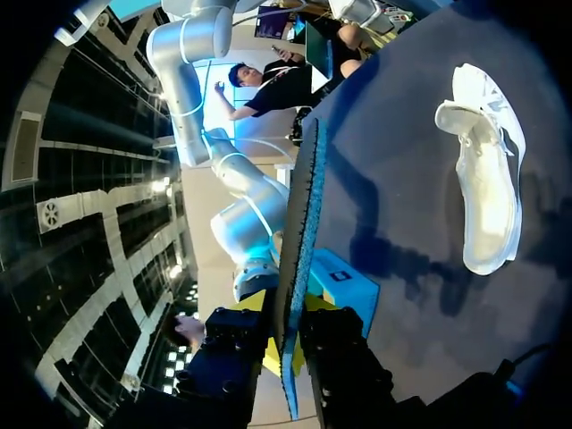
### Find the depth of pixel (264, 68). Give it in centimeters.
119.0

### Range to pixel (392, 229) in centimeters?
39.7

### Between pixel (404, 213) and pixel (270, 266), what's the distance in centimeters?
30.5

### Need depth of pixel (172, 349) from the camera. Give it in centimeters.
371.3

### Would you say pixel (270, 266) sits under 50 cm away from the camera? Return a boolean.
True

### What is the distance between the camera and pixel (332, 64) in centimeters?
80.4

